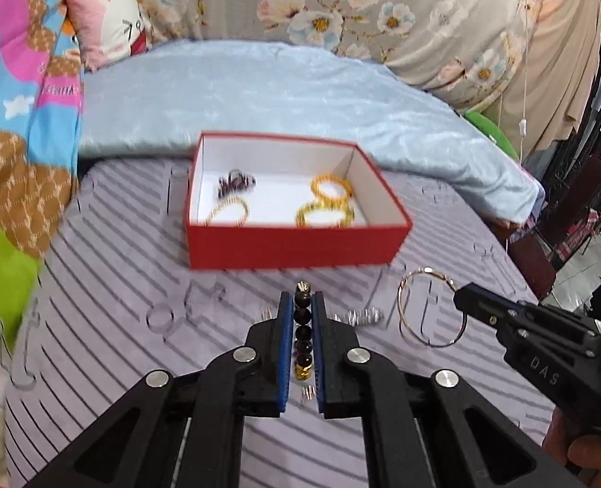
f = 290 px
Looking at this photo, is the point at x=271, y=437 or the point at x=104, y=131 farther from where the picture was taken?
point at x=104, y=131
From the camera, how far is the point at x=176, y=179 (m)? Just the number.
0.360
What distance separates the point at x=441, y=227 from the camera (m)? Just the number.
0.406
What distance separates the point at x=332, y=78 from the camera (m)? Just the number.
0.802
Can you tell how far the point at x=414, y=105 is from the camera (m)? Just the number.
0.850
